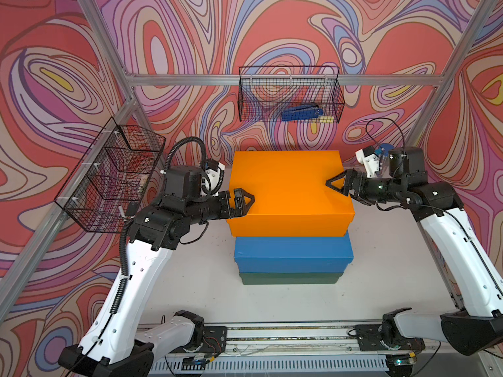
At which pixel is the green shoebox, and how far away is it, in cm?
(259, 278), 79.6 cm
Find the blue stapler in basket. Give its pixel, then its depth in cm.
(314, 111), 87.9 cm
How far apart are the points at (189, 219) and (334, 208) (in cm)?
35.9
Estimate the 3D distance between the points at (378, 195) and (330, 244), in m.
0.210
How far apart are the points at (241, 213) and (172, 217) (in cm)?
16.9
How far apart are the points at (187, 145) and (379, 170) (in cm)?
89.8
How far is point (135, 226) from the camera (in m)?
0.424
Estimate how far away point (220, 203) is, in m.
0.568
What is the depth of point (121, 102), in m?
0.902
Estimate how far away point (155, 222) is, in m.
0.418
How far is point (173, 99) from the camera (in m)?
0.986
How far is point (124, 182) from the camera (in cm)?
92.9
